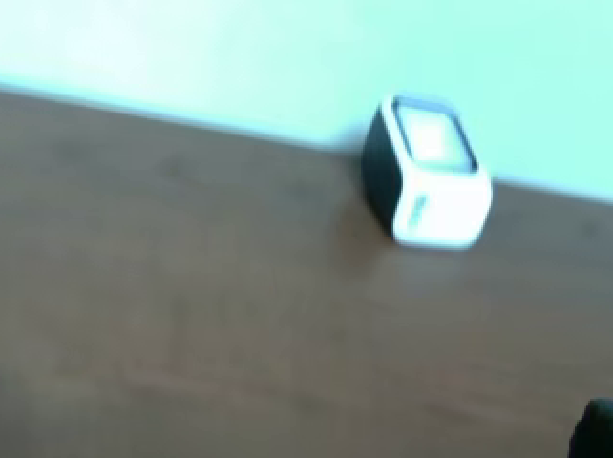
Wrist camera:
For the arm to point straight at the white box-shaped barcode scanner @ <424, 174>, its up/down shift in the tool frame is 11.5 cm down.
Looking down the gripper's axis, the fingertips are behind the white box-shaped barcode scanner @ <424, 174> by 38.4 cm.
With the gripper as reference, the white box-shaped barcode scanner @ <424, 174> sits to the right.
